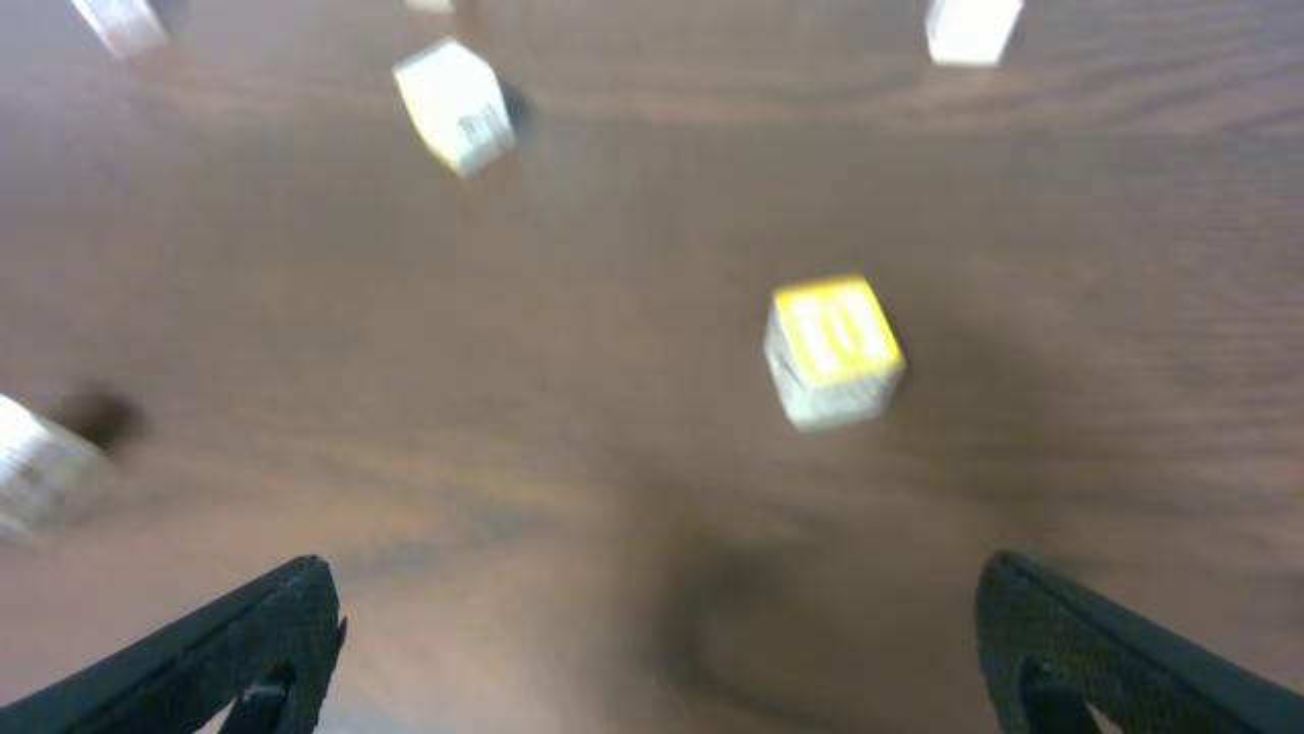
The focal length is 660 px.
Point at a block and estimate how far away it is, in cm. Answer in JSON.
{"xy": [445, 78], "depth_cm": 26.6}
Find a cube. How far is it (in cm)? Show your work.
Position in the image: (962, 37)
Edge pixels: (928, 33), (1011, 33)
Size in pixels = 1011 - 928 = 83 px
Actual size ≈ 3.5 cm
Depth = focal length × actual size / size in pixels = 660 × 3.5 / 83 = 27.8 cm
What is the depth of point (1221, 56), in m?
0.294
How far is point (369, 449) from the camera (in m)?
0.216
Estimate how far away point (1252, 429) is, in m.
0.203
